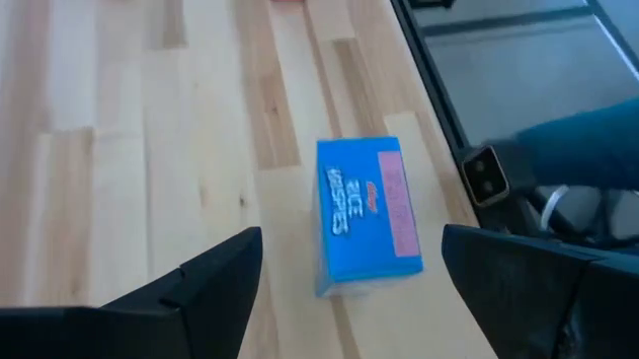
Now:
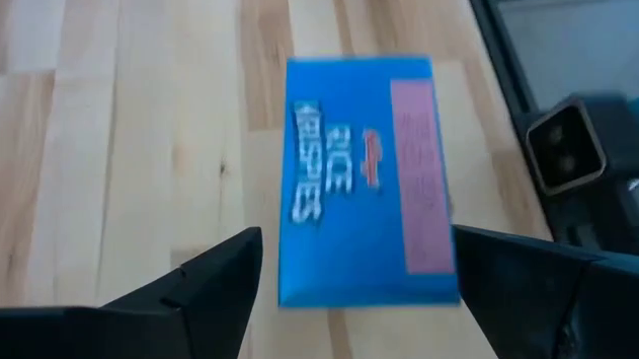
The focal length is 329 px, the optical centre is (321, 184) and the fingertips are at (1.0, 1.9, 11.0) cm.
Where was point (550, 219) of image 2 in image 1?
[481, 223]
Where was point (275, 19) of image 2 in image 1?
[271, 81]
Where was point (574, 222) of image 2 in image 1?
[497, 225]
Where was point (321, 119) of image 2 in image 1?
[342, 176]
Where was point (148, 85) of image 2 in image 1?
[173, 137]
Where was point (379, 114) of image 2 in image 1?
[372, 171]
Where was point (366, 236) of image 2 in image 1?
[373, 239]
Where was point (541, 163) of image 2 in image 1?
[472, 185]
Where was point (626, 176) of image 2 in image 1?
[522, 194]
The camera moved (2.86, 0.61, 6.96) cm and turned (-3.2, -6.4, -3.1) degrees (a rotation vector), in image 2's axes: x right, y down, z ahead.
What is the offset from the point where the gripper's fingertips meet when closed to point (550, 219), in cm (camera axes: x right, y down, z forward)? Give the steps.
Match in image 1: (481, 223)
Lens distortion: small
With the camera's turn undone = (481, 223) rotated by (3.2, 6.4, 3.1) degrees = (526, 216)
Disparity in x = 526 − 550 = -24 px
Pixels from centre = 526 − 321 = 205 px
Depth = (focal length × move right − pixels from centre × move ahead) ÷ disparity = (329 × 2.86 − 205 × 6.96) ÷ (-24) = (940.94 − 1426.8) ÷ (-24) = -485.86 ÷ (-24) = 20.2 cm
Right of the camera ≈ 14.3 cm
Down from the camera ≈ 2.2 cm
Offset = (right, down, depth) − fingertips = (14.3, 2.2, 20.2) − (1.0, 1.9, 11.0) = (13.3, 0.3, 9.2) cm
Would closing now pinch that exact spot? no
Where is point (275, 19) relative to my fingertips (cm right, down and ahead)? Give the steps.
Match in image 1: (271, 81)
Lens distortion: small
With the camera's turn undone = (271, 81) rotated by (3.2, 6.4, 3.1) degrees = (314, 60)
Disparity in y = 60 − 19 = 41 px
Pixels from centre = 60 − 184 = -124 px
Depth = (focal length × move down − pixels from centre × move ahead) ÷ disparity = (329 × 0.61 − (-124) × 6.96) ÷ 41 = (200.69 − (-863.04)) ÷ 41 = 1063.73 ÷ 41 = 25.9 cm
Right of the camera = (x − centre x) × depth ÷ focal length = (275 − 321) × 25.9 ÷ 329 = -3.6 cm
Down from the camera = (y − centre y) × depth ÷ focal length = (19 − 184) × 25.9 ÷ 329 = -13.0 cm
Offset = (right, down, depth) − fingertips = (-3.6, -13.0, 25.9) − (1.0, 1.9, 11.0) = (-4.6, -14.9, 14.9) cm
Would closing now pinch that exact spot? no
